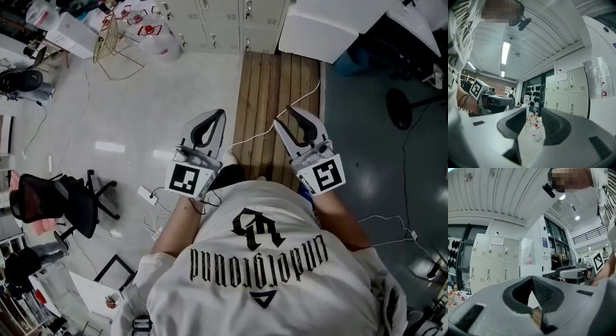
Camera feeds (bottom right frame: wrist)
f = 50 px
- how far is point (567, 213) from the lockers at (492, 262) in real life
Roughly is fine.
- 5867 millimeters
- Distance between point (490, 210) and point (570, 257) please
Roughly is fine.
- 6234 millimeters
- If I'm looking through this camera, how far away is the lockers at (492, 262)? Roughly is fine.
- 729 millimeters
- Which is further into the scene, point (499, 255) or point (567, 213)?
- point (567, 213)
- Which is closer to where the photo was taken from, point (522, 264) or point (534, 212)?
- point (522, 264)
